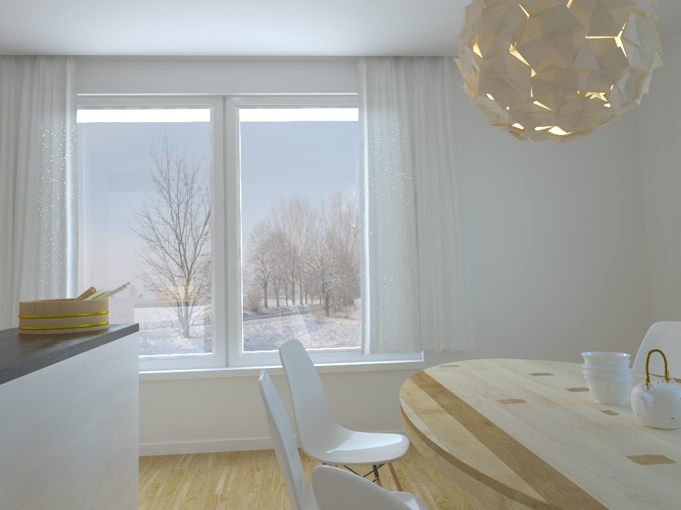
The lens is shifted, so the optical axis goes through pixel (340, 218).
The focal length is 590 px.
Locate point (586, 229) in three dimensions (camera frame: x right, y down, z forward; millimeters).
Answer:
(1797, 84, 4303)

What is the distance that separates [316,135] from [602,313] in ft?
8.01

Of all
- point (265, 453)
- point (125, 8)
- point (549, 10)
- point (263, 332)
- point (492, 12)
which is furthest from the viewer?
point (263, 332)

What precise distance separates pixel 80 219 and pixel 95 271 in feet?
1.26

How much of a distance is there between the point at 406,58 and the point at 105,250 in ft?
8.32

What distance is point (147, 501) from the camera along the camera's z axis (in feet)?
10.2

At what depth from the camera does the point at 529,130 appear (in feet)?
6.24

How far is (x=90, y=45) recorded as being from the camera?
12.6 ft

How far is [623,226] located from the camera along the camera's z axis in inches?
170

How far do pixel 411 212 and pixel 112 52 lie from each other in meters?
2.32

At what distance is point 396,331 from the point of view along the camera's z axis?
3987 mm

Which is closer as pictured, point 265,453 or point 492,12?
point 492,12

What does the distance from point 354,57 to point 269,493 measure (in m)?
2.91

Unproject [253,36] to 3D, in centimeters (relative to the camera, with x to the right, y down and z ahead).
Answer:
(-56, -117, 379)

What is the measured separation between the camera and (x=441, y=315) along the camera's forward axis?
403cm

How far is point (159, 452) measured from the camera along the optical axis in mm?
3904

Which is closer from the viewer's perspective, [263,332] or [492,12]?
[492,12]

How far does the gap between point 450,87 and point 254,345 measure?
2308mm

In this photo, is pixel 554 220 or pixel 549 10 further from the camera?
pixel 554 220

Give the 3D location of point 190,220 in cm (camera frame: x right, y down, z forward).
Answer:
(-106, 2, 416)

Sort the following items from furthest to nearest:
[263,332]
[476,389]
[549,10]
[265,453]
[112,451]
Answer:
[263,332] → [265,453] → [112,451] → [476,389] → [549,10]

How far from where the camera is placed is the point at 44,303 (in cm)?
255

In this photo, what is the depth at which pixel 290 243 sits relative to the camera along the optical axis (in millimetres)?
4208
